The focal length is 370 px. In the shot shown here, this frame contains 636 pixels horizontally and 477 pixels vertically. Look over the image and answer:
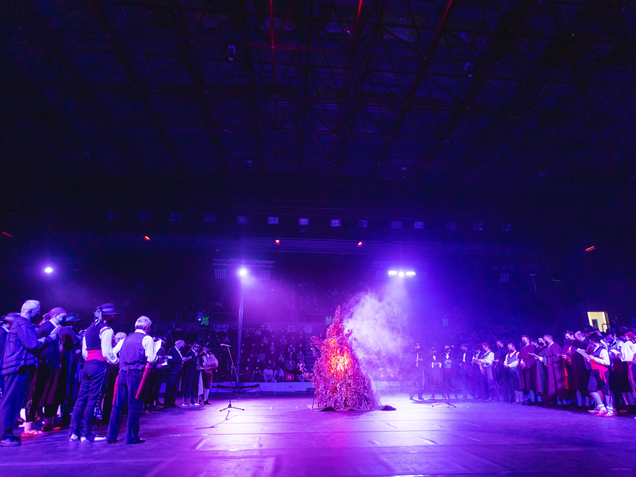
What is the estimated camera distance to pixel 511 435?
5.16 meters

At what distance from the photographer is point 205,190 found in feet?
49.0

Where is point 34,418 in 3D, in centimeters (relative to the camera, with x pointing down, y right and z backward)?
(294, -461, -616)

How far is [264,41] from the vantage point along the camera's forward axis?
32.8 ft

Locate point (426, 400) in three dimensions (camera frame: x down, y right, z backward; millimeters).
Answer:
(4966, 3329, -11126)

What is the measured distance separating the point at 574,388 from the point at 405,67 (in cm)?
928

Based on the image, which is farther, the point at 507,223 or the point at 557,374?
the point at 507,223

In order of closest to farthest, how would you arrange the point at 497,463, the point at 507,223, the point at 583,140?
the point at 497,463 < the point at 583,140 < the point at 507,223

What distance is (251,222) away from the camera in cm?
1539

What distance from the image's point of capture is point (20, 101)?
36.4ft

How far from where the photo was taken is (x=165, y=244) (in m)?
16.9

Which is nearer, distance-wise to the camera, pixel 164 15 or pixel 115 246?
pixel 164 15

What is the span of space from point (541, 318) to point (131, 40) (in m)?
20.3

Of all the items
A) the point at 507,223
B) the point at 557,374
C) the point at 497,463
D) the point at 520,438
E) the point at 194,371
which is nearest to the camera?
the point at 497,463

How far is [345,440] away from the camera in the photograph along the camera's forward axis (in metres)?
4.80

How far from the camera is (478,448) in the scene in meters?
4.31

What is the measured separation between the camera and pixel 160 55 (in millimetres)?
9086

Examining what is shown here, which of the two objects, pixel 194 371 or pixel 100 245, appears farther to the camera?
pixel 100 245

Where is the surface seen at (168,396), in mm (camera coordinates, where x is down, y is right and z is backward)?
(4144, -3917, -9747)

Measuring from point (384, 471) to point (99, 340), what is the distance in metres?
4.05

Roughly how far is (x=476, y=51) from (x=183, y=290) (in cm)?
1629

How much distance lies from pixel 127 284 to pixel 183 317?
3.10 metres

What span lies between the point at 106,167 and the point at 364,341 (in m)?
12.8
